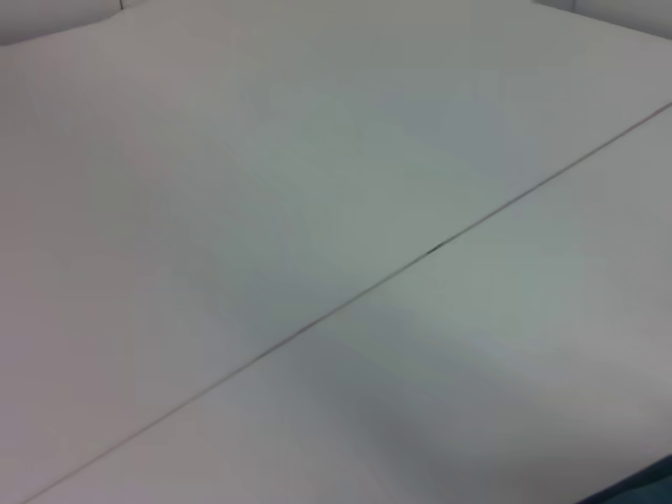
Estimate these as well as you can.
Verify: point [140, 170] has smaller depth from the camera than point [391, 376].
Nope
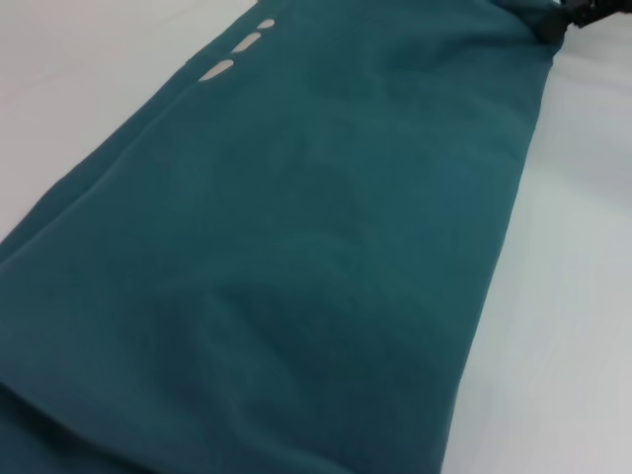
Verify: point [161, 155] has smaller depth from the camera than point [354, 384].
Nope
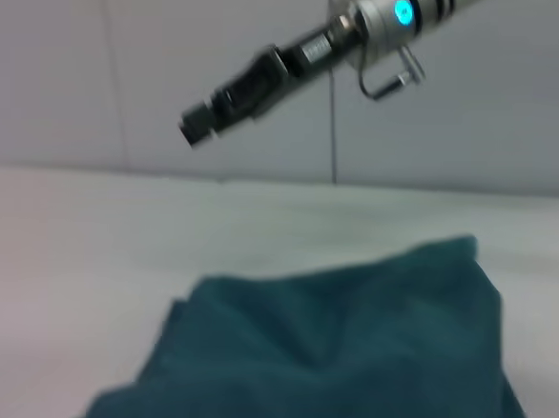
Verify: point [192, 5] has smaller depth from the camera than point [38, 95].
Yep
